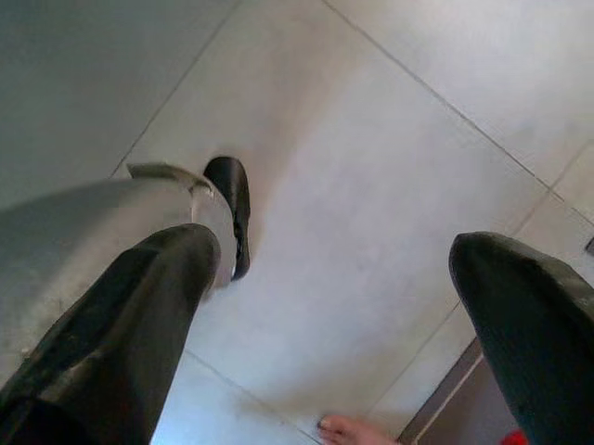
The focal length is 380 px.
If you stretched a string from the spot at pixel (x=438, y=79) straight to the spot at pixel (x=574, y=14), how long would it be? I need it in meters.

Approx. 0.22 meters.

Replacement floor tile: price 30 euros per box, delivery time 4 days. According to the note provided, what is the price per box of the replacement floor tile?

30 euros

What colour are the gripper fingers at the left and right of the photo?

Black or very dark grey

Depth estimate for the spot at pixel (x=177, y=188), please. I need it in meters.

Approx. 0.30 meters.

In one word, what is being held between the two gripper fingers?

Nothing

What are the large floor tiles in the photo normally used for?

They are used to cover a floor with a hard, durable surface.

Can you estimate how far the person at (x=357, y=430) is from the spot at pixel (x=227, y=378)? I need it in meters.

Approx. 0.23 meters.

Tell me the distance from the viewpoint to the spot at pixel (x=433, y=316). I need it in meters.

Approx. 0.63 meters.

